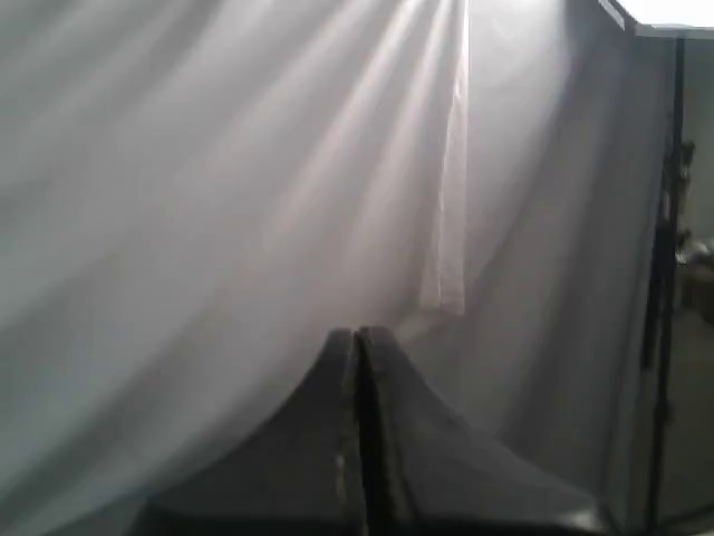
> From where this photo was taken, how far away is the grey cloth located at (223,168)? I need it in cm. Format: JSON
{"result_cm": 90.1}
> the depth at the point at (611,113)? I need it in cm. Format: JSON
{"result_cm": 114.5}
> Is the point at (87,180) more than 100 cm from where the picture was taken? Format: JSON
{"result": false}
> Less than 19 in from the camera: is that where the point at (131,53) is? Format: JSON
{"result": false}
